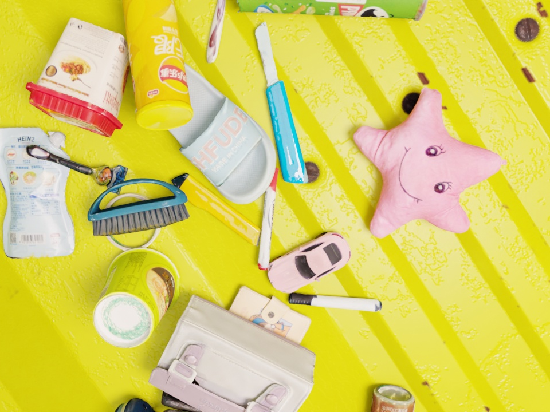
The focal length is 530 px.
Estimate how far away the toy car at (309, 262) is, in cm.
73.9
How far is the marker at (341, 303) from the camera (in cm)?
75.0
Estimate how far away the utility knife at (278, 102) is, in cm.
72.0
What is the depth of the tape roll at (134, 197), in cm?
76.9
